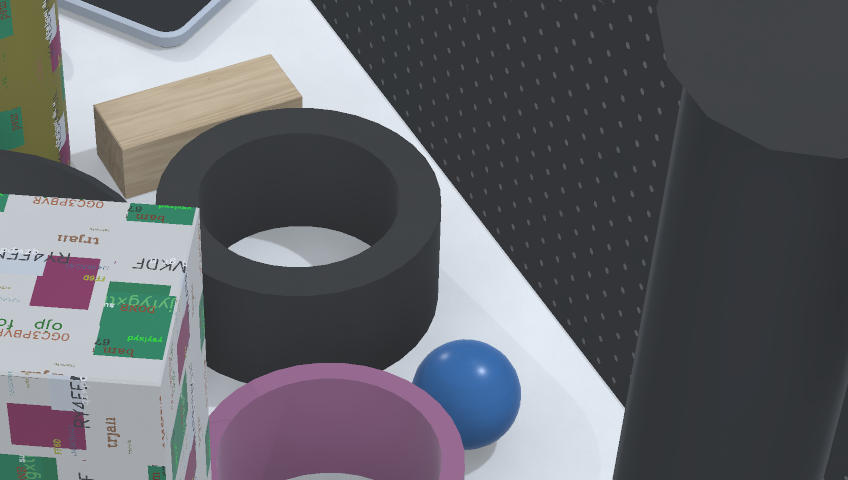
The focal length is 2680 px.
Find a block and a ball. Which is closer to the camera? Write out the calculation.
Block: pixel (181, 116), depth ≈ 106.8 cm
Ball: pixel (472, 389), depth ≈ 94.6 cm
Comparison: 94.6 < 106.8
Answer: ball
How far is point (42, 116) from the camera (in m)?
1.035
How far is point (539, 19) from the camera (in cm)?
166.0
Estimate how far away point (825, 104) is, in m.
0.535
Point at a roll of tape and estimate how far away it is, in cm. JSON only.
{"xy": [320, 191], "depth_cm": 104.7}
